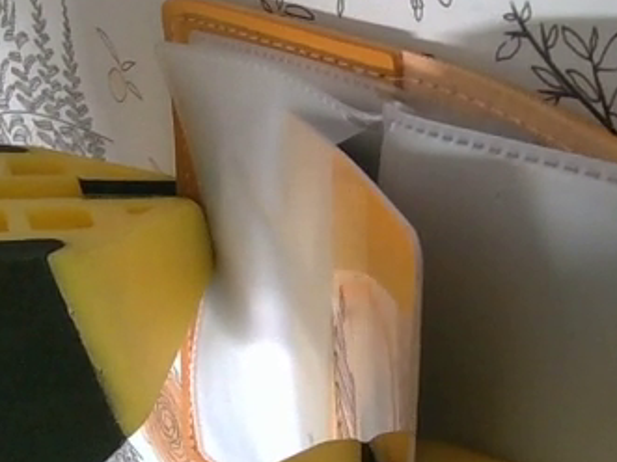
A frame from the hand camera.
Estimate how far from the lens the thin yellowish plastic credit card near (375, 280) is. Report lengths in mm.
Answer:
86 millimetres
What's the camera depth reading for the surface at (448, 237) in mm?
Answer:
82 millimetres
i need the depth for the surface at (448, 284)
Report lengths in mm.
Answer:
84 millimetres
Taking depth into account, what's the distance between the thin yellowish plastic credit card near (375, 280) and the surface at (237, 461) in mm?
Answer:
84 millimetres
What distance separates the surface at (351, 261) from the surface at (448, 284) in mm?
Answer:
14 millimetres
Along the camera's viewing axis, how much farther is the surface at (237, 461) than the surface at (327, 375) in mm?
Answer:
45 millimetres
